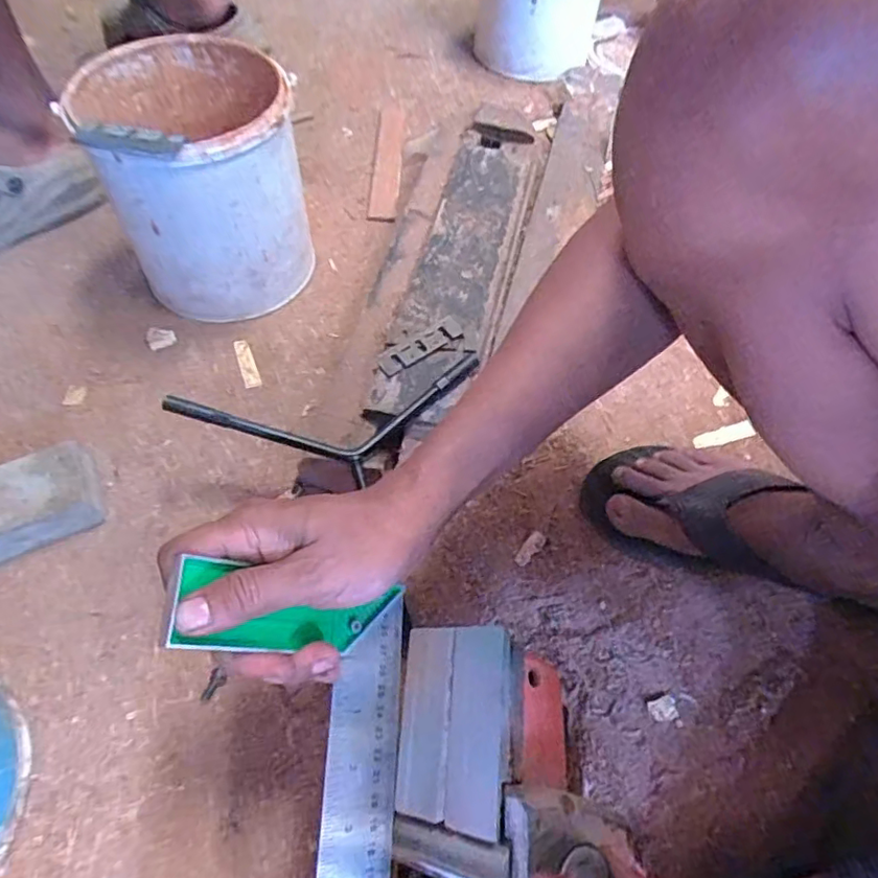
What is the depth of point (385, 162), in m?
0.746
